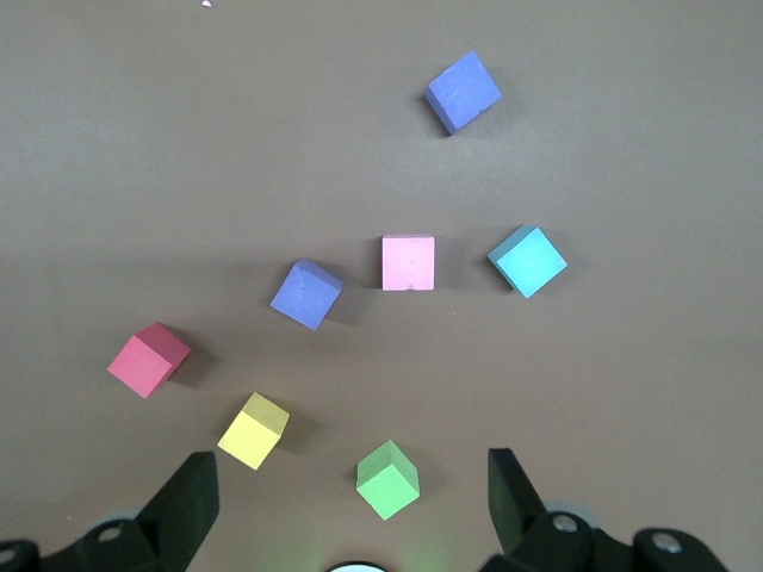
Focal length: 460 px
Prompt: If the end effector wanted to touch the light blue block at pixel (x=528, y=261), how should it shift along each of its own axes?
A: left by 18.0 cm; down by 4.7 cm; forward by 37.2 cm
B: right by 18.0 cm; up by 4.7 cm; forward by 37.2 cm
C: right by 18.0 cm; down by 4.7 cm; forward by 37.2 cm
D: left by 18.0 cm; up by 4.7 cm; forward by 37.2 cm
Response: B

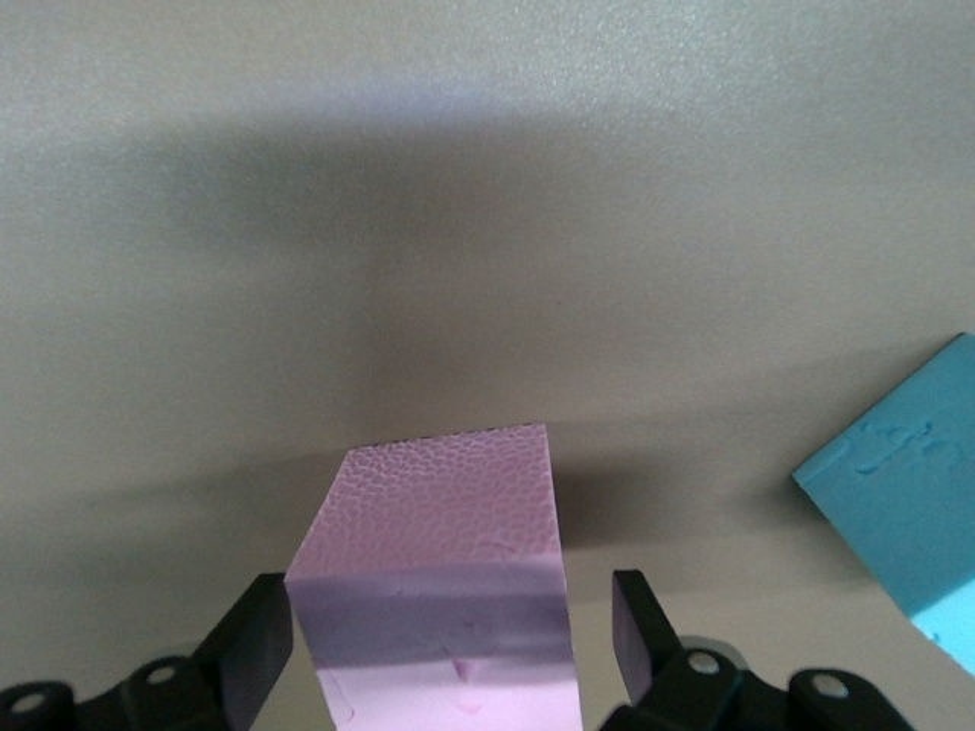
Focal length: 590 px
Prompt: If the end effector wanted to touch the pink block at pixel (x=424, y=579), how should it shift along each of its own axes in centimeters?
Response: left by 0.4 cm; up by 2.0 cm; back by 3.8 cm

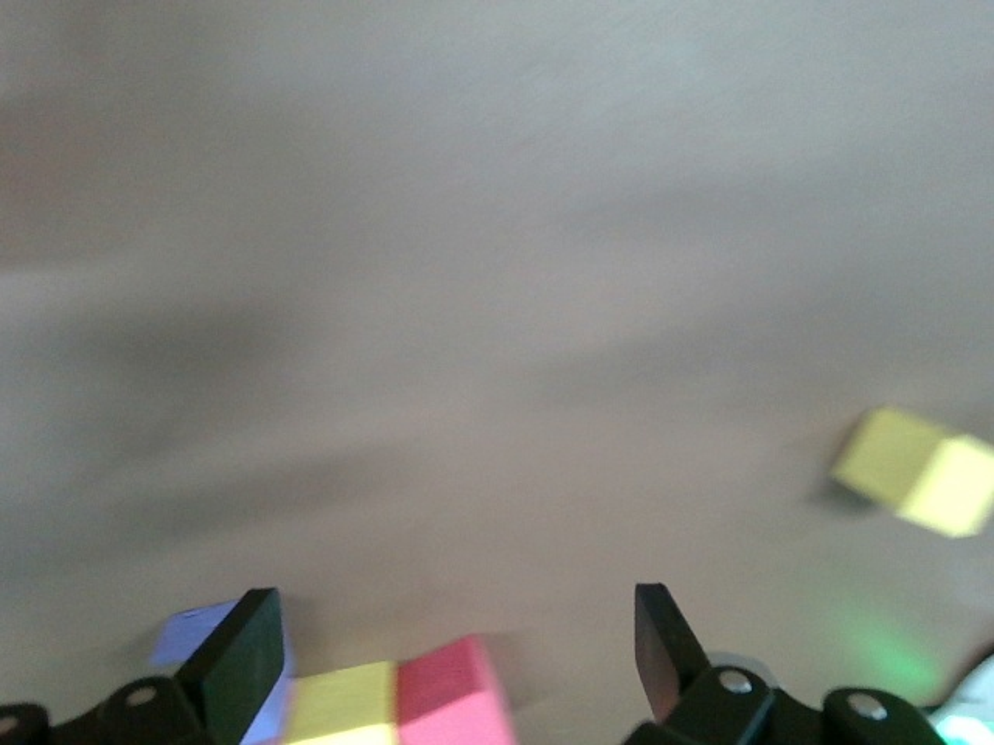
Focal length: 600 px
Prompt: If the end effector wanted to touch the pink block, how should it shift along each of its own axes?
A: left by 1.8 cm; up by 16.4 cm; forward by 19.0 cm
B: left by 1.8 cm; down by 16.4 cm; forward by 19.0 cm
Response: B

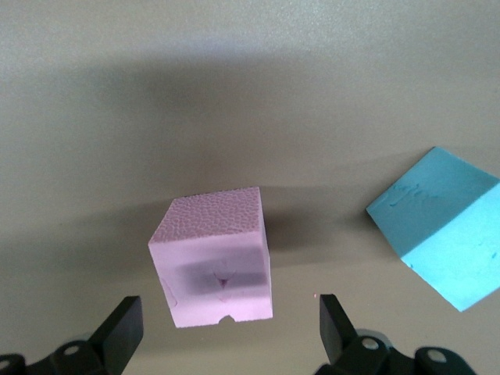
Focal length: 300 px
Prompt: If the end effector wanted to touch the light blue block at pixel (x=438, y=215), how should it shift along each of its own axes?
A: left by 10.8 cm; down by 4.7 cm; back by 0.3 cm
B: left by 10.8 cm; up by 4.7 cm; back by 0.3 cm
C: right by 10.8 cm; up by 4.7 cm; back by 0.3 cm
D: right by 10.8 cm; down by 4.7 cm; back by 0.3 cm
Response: C

